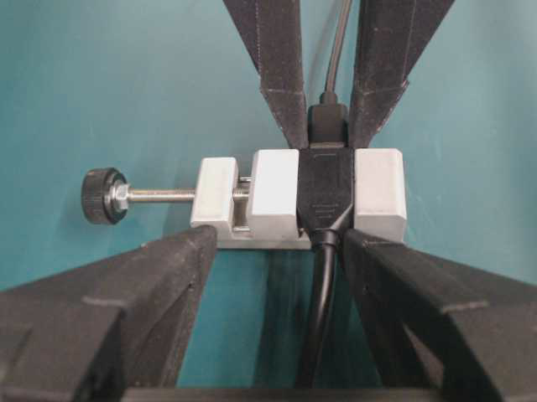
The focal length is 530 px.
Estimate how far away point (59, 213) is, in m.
0.195
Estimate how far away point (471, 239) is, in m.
0.170
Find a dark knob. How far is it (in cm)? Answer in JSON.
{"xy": [99, 209], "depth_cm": 16.9}
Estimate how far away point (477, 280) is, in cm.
10.5
